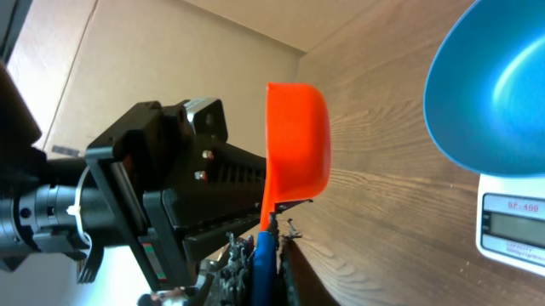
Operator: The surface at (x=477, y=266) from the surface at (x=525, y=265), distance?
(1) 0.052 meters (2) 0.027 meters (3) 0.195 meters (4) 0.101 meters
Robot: 1
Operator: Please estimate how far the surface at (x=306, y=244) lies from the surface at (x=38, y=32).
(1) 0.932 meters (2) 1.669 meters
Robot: 1
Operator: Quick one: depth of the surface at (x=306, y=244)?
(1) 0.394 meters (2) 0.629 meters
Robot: 2
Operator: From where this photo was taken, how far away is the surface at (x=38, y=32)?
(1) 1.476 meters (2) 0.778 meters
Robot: 2
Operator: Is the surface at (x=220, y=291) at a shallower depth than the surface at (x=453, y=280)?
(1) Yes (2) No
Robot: 1
